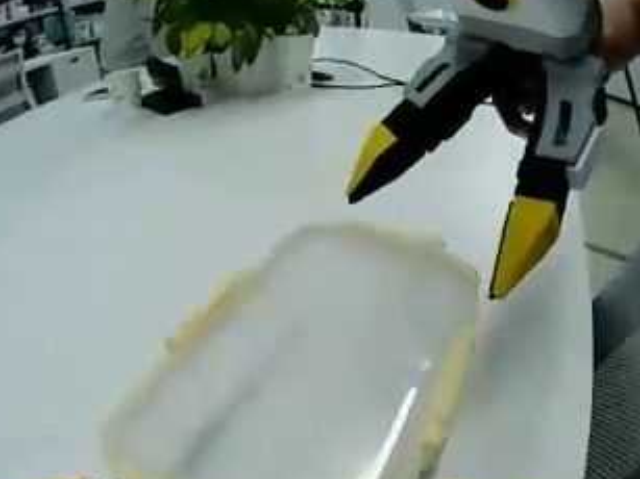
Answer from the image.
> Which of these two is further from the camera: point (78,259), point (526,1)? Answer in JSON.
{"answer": "point (78,259)"}
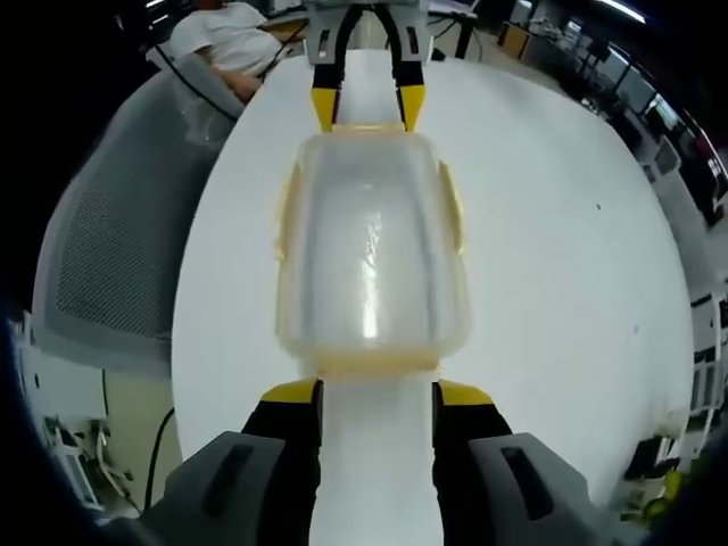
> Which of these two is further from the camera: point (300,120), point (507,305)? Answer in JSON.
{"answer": "point (300,120)"}
